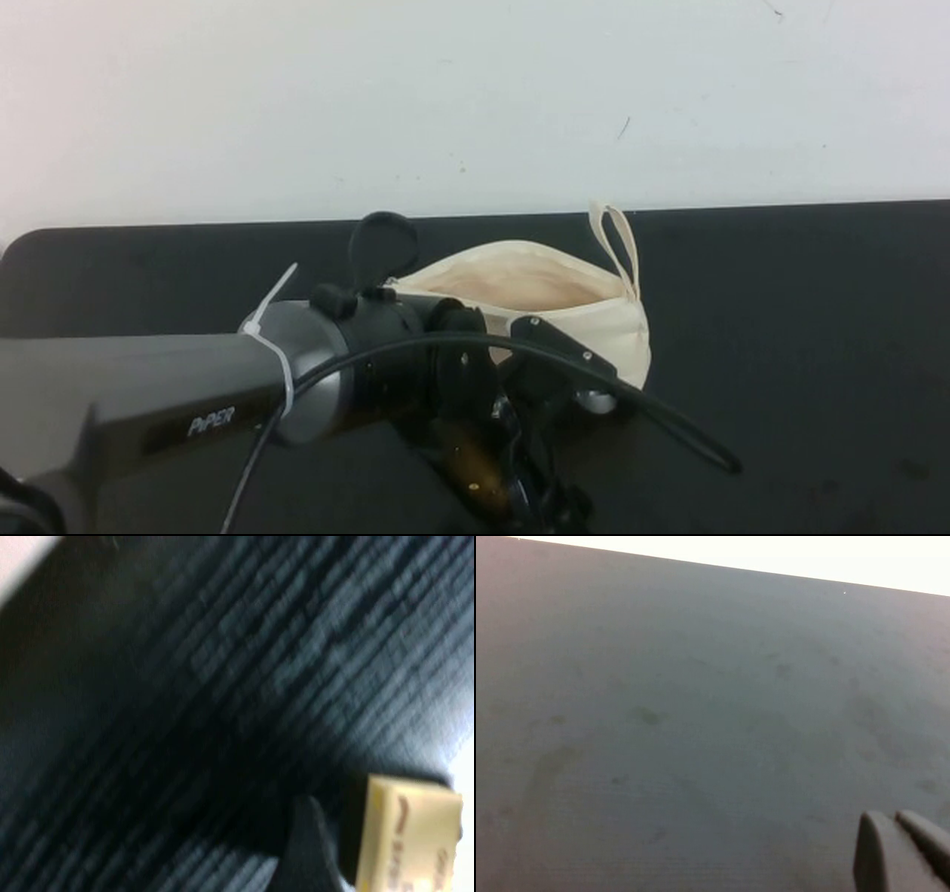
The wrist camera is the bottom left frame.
the surface at x=164, y=657 z-depth (cm): 10.4
estimated 3D distance, the surface at x=249, y=851 to the surface at x=234, y=769 (cm): 2.1
sensor-to-surface at x=234, y=769 distance (cm): 11.0
the surface at x=249, y=851 camera depth (cm): 11.3
3D distance between the surface at x=164, y=657 and the surface at x=202, y=611 (cm): 1.4
the surface at x=450, y=560 distance from the surface at x=195, y=657 (cm): 6.9
